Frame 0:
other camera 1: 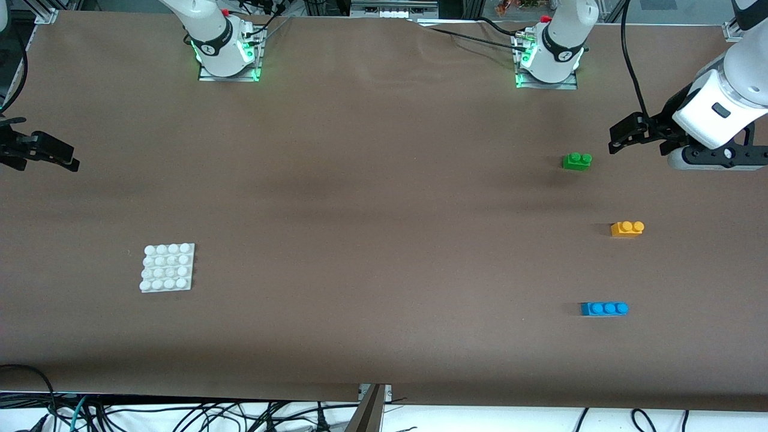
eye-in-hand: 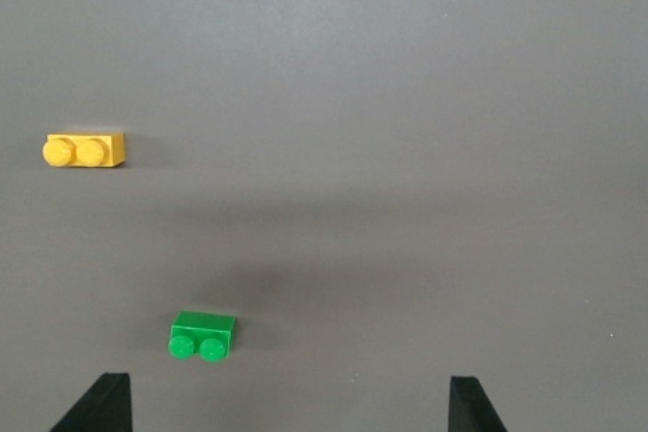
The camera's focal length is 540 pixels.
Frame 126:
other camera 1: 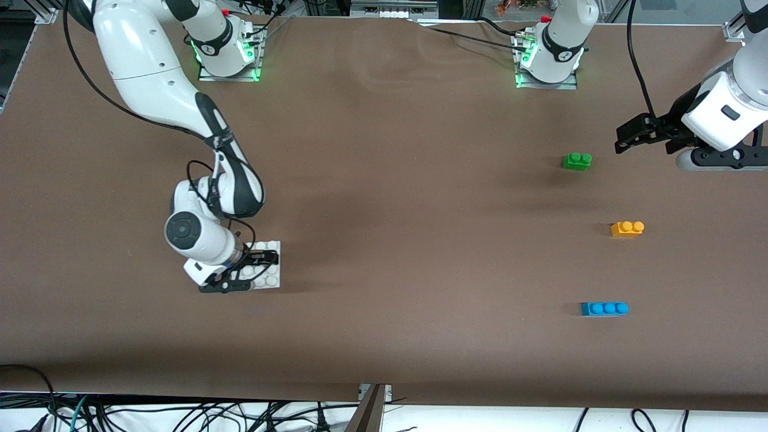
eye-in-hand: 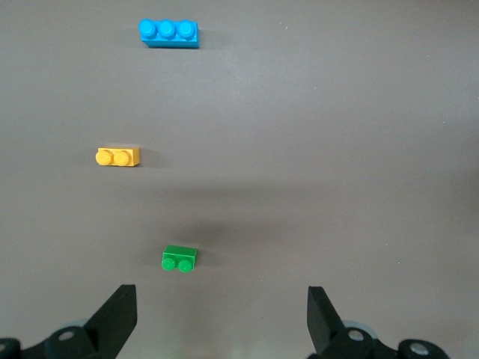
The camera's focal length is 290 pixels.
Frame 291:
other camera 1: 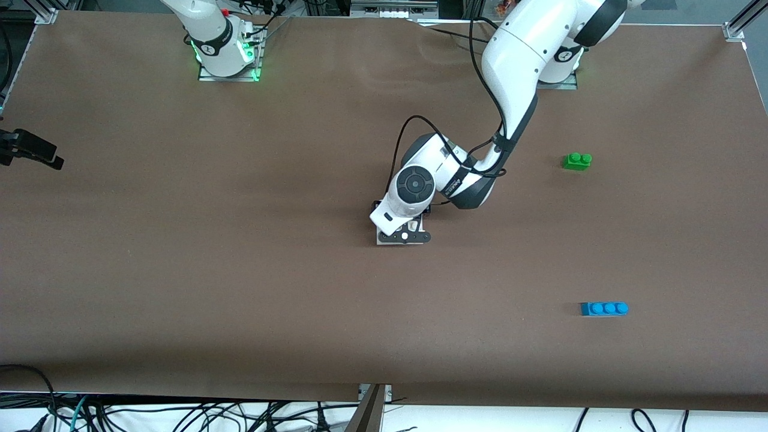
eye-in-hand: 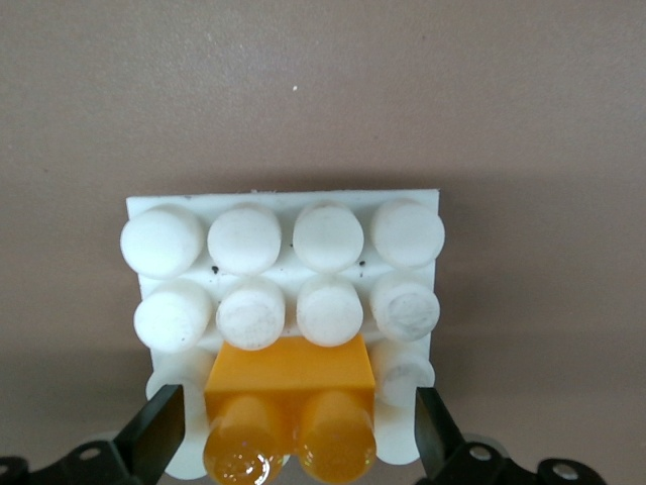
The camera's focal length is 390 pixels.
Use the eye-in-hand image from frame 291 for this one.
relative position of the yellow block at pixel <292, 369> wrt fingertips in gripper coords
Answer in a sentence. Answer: Relative to the gripper's fingertips, the yellow block at pixel <292, 369> is positioned 0.3 cm left, 1.7 cm up and 1.3 cm back.
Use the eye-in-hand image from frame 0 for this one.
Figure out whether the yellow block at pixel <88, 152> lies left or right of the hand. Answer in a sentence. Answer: To bring the tool in line with the yellow block at pixel <88, 152>, nudge it left.
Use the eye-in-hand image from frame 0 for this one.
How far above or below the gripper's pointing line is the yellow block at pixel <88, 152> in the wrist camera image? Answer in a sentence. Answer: The vertical component of the yellow block at pixel <88, 152>'s offset from the gripper axis, in the wrist image, is 6.2 cm up.
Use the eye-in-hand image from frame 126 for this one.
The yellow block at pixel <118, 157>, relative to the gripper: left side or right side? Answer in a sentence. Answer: Horizontally, the yellow block at pixel <118, 157> is offset from the gripper to the left.
